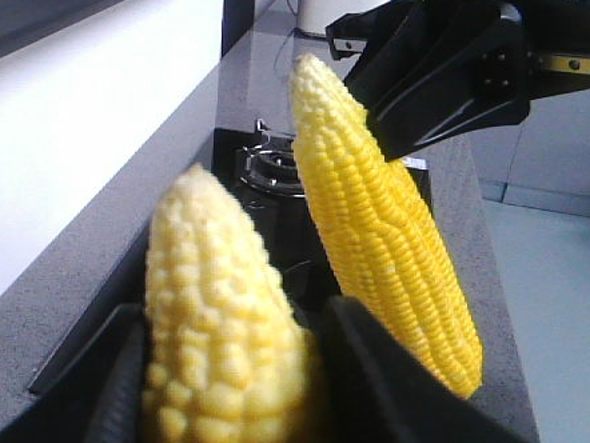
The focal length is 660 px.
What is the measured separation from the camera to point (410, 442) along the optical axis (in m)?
0.07

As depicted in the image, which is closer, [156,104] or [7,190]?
[7,190]

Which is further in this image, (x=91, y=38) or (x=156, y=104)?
(x=156, y=104)

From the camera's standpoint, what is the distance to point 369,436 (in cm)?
8.0

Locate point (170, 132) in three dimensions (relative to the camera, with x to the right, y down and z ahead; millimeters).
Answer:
(-232, -165, 1199)

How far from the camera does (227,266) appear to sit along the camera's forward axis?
0.10 m

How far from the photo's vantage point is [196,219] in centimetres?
10.4

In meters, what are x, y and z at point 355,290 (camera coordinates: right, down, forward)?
(0.027, 0.031, 0.303)

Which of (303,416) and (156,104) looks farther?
(156,104)

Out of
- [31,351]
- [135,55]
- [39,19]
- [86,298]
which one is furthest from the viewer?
[135,55]

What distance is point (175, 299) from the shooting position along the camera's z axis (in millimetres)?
97

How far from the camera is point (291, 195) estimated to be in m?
1.02

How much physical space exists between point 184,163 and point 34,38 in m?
0.47

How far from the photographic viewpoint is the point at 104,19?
87.9 cm

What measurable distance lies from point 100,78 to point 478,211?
600mm

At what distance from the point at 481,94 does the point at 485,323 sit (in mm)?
552

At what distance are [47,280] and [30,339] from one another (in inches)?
4.06

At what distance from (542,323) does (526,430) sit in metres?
1.75

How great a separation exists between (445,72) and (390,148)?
40 millimetres

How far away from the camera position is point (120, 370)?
0.09 m

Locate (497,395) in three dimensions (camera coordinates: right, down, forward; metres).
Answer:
(0.203, 0.176, 0.709)

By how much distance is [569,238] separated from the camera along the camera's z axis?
2850 mm

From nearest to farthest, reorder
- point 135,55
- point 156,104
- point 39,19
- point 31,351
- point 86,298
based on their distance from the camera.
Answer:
1. point 39,19
2. point 31,351
3. point 86,298
4. point 135,55
5. point 156,104
